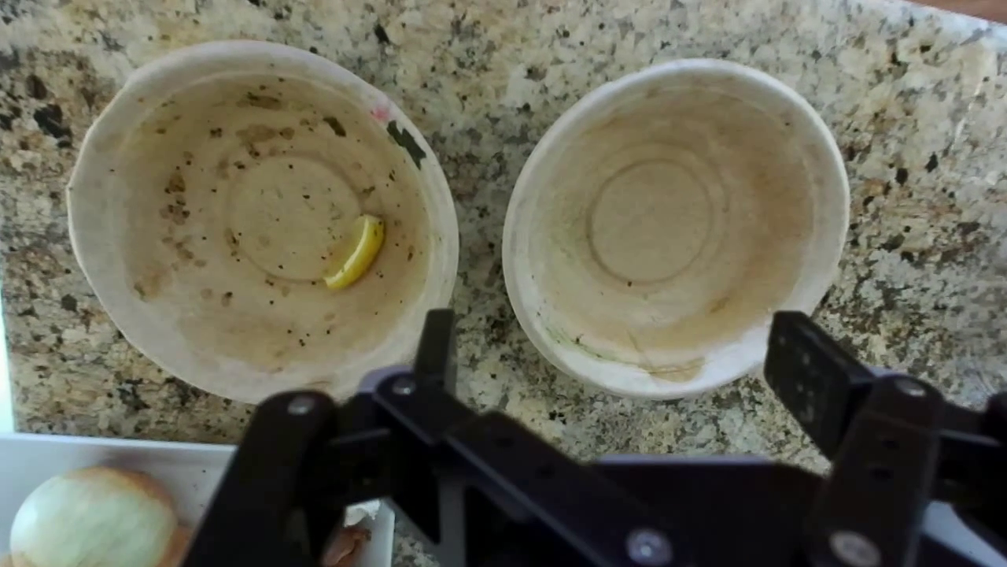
> What's your best estimate of how long the lemon wedge is? (Unit: centimetres) No need to be exact. Don't use digits.
five centimetres
> distance from camera to the lemon wedge? (Unit: centimetres) No need to be exact. Don't use digits.
thirty-six centimetres
> Estimate the camera's range to the bowl. (Unit: centimetres) No need to be exact. Don't use digits.
thirty-six centimetres
